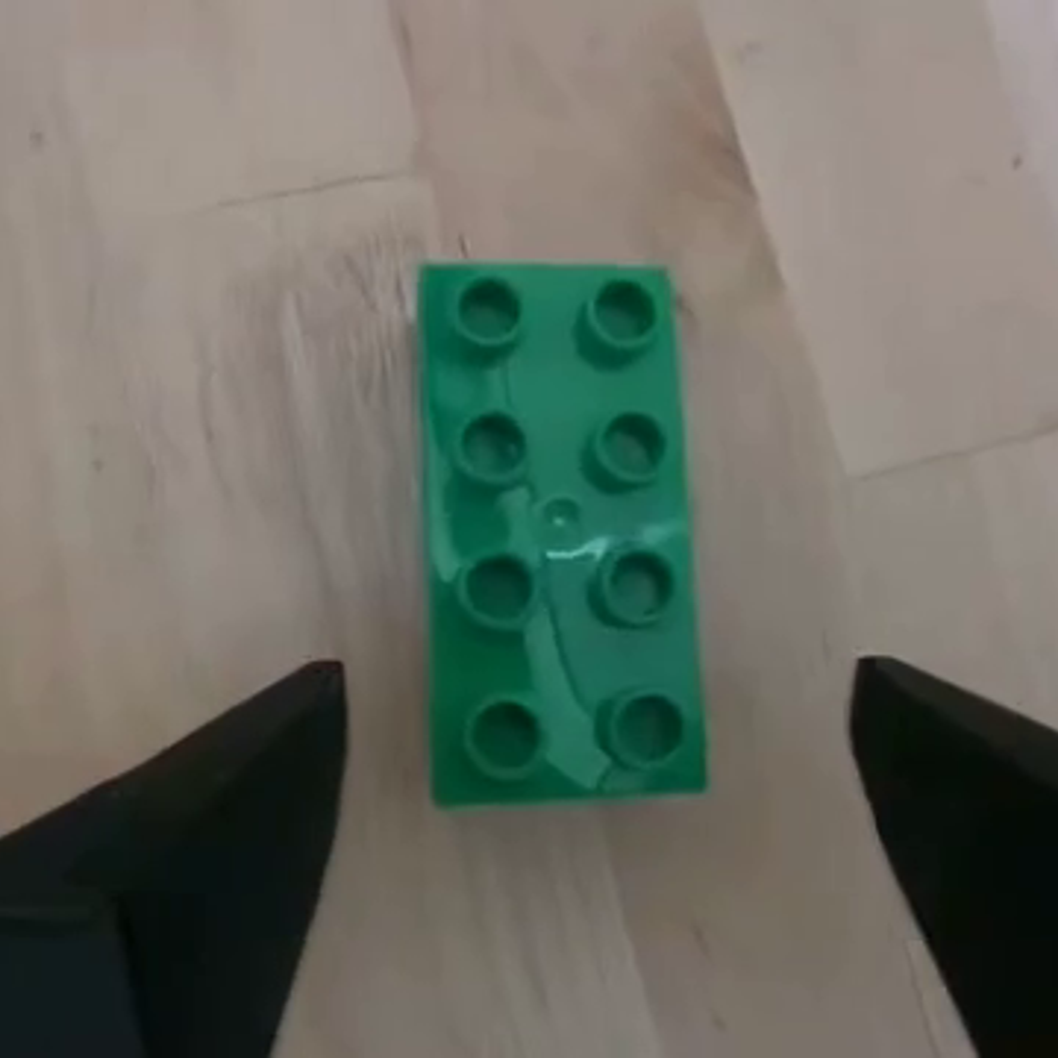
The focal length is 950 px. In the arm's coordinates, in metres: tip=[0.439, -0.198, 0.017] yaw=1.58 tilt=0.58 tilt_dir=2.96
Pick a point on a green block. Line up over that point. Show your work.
Green block: pixel (553, 445)
Where the gripper would land: (594, 696)
Gap right in the picture ≈ -0.007 m
Gap up in the picture ≈ 0.026 m
Picture right, in the arm's axes = (cos(yaw), sin(yaw)) = (cos(1.58), sin(1.58)) = (-0.009, 1.000)
Picture up, in the arm's axes = (-sin(yaw), cos(yaw)) = (-1.000, -0.009)
Move = gap right * picture right + gap up * picture up = -0.007 * (-0.009, 1.000) + 0.026 * (-1.000, -0.009) = (-0.026, -0.007) m
Target = tip + move = (0.439, -0.198) + (-0.026, -0.007) = (0.413, -0.205) m
Length of the move = sqrt((-0.026)^2 + (-0.007)^2) = 0.027 m
Lined up before moving (within 0.02 m)? 0.027 >= 0.02, so no
